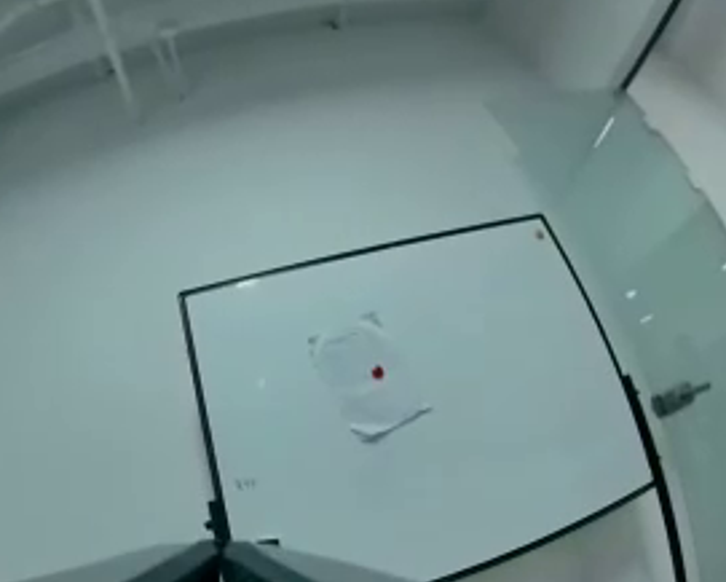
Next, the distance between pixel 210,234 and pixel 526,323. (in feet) 3.8
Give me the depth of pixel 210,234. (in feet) 5.1
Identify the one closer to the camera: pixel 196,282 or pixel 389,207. pixel 196,282
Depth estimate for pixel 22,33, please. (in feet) 5.0
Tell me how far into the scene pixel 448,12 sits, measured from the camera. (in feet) 8.8
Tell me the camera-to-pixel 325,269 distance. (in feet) 3.8
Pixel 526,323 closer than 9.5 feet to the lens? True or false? true
